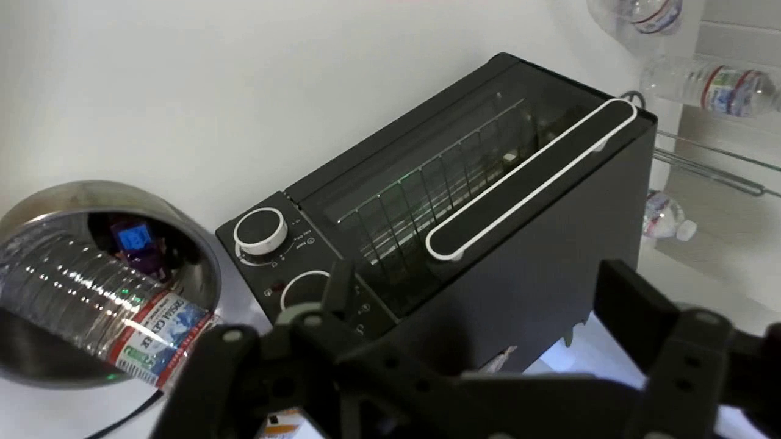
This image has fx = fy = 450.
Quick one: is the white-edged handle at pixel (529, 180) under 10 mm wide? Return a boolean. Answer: false
